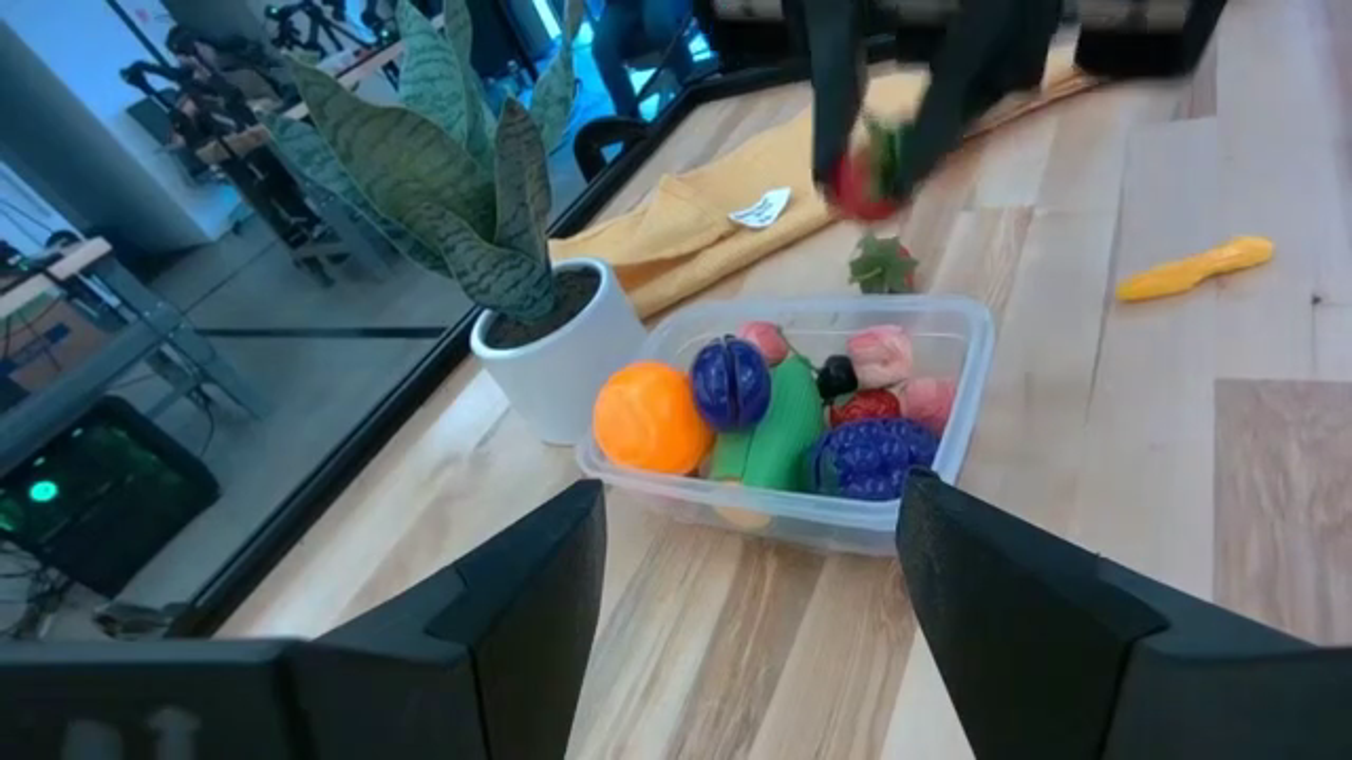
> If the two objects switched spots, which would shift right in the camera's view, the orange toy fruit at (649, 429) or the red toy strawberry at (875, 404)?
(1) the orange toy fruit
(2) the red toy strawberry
1
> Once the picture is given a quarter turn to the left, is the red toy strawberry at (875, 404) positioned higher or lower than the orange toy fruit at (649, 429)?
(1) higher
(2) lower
1
